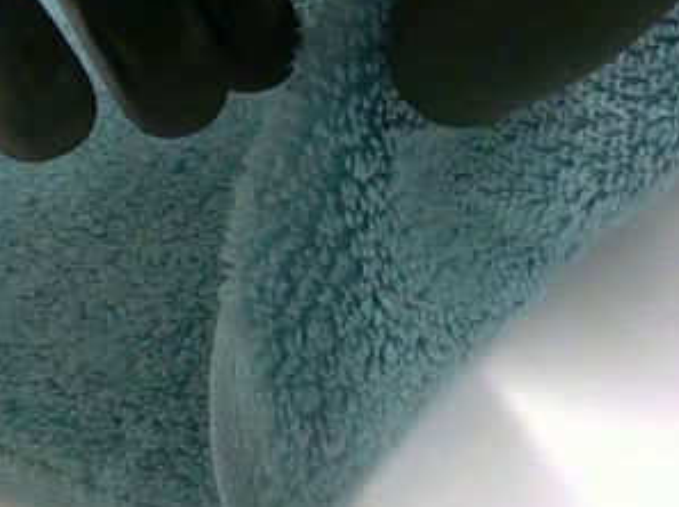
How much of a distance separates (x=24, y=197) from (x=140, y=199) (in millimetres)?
28

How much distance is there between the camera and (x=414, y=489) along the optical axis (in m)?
0.150

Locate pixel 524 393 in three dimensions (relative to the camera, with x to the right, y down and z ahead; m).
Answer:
(0.031, 0.024, 0.160)

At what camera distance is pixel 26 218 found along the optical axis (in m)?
0.197

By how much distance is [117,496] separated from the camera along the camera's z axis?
0.154 m

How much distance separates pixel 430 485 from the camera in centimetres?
15.1

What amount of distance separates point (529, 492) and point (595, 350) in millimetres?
30

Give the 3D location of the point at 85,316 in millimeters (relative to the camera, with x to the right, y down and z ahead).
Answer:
(-51, 12, 179)

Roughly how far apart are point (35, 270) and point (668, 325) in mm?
125

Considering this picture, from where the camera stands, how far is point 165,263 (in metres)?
0.187

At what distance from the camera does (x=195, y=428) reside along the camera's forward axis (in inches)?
6.36

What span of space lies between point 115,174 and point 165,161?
12 mm

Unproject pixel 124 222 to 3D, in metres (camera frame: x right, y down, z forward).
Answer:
(-0.047, -0.007, 0.195)

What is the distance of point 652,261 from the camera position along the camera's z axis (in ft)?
0.575

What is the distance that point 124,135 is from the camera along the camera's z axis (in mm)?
211

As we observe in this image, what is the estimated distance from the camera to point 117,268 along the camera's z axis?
0.613 ft
